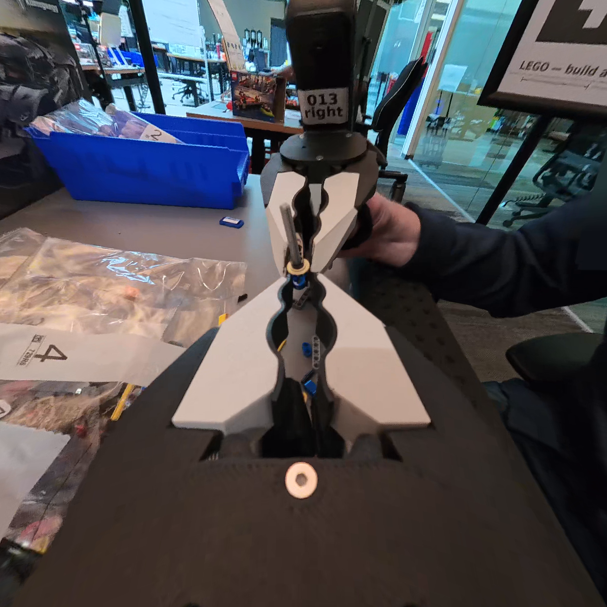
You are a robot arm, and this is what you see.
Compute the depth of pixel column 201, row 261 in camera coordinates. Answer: 29.4 cm.
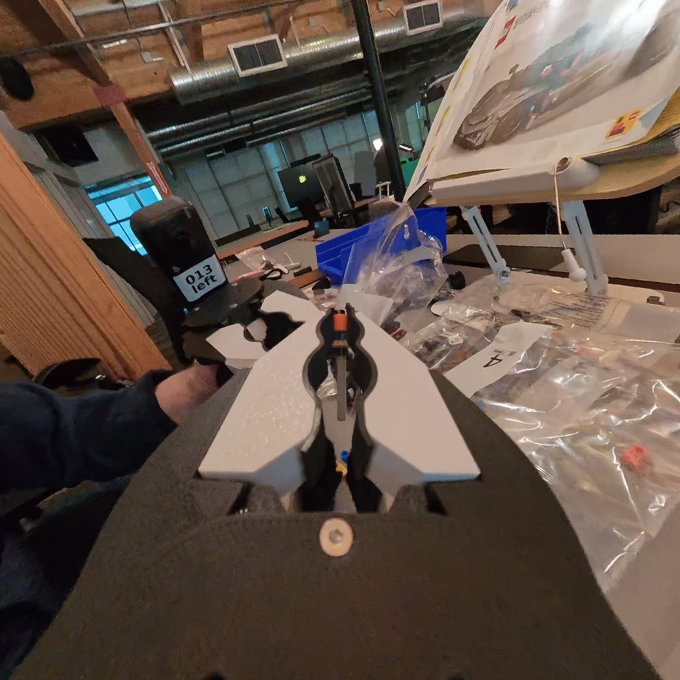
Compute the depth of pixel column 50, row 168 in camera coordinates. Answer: 399.4 cm.
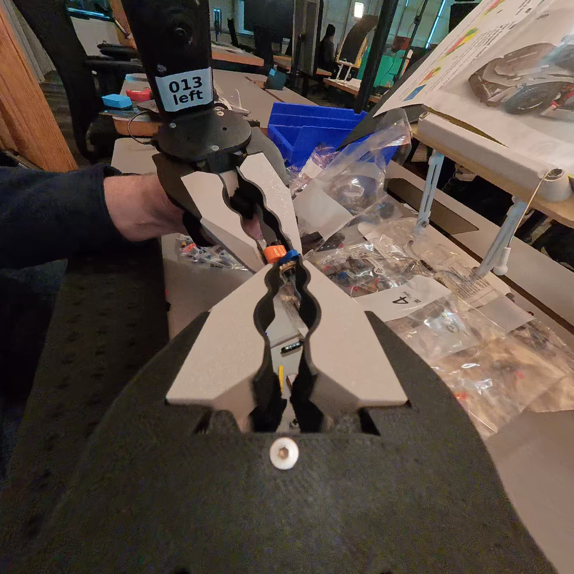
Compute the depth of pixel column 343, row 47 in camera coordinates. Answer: 260.4 cm.
